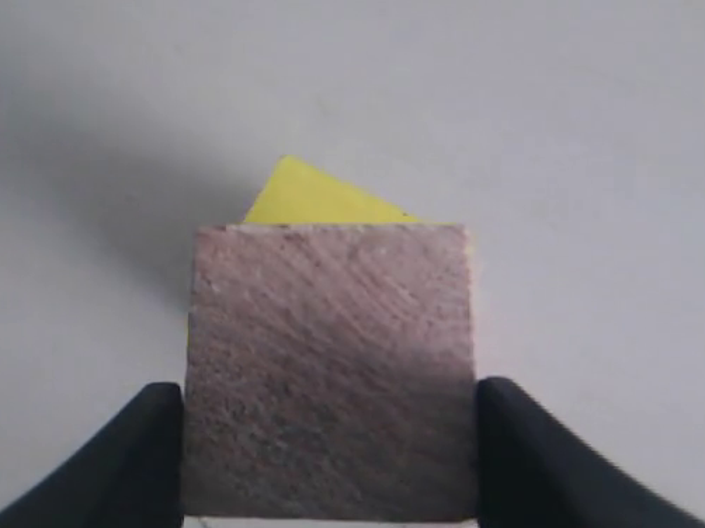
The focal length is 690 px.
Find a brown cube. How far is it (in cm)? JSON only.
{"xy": [329, 389], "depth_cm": 11.1}
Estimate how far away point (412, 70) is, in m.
0.362
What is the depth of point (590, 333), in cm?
32.2
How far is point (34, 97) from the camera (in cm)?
39.1
